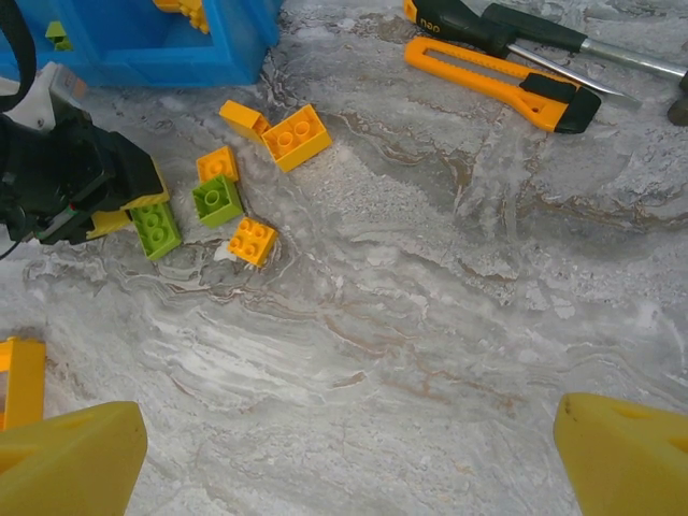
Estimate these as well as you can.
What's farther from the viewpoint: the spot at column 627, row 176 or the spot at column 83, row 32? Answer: the spot at column 83, row 32
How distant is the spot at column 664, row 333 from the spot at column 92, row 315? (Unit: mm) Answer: about 433 mm
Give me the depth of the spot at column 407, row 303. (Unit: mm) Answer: about 296 mm
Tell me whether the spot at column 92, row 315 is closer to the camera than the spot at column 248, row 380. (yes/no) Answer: no
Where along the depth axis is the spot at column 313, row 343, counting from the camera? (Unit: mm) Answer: about 307 mm
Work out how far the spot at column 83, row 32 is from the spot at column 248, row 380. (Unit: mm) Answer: about 330 mm
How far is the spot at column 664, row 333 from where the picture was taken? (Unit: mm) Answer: about 247 mm
